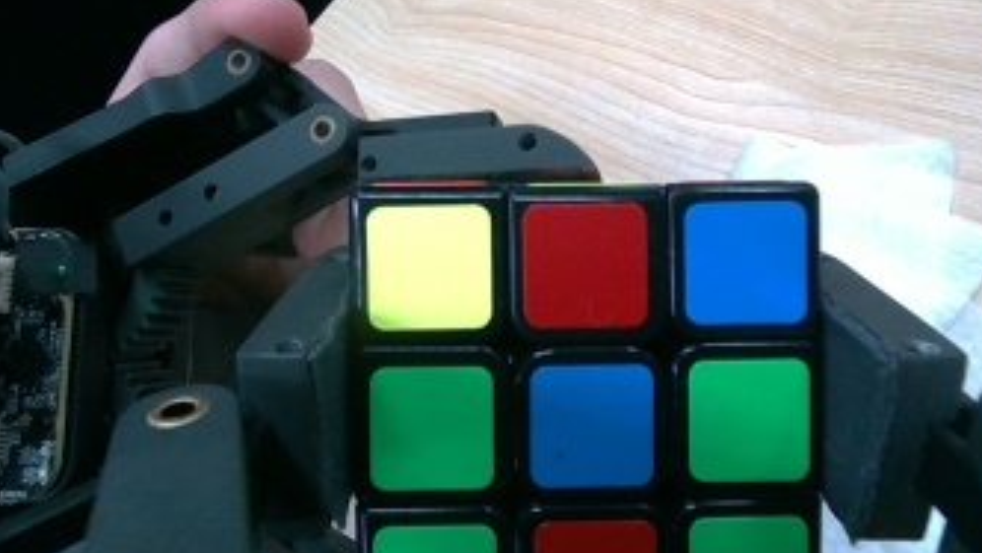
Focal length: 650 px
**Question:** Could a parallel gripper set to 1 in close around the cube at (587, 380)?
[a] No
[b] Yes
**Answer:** [b] Yes

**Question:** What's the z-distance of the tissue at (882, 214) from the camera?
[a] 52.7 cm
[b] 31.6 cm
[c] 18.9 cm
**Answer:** [c] 18.9 cm

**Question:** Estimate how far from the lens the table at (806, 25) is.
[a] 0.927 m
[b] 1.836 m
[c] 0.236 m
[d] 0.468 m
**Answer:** [c] 0.236 m

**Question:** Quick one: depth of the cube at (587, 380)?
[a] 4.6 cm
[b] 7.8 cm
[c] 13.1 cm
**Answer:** [b] 7.8 cm

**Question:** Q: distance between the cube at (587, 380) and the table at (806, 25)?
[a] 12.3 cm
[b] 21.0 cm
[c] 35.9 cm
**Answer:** [b] 21.0 cm

